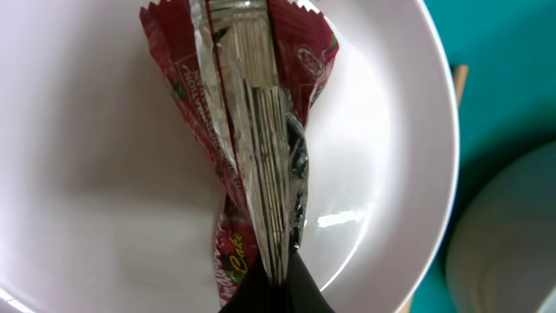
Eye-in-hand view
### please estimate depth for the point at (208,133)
Roughly 2.8 inches

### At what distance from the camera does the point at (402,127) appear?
Roughly 3.6 inches

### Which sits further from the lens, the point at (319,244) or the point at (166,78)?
The point at (319,244)

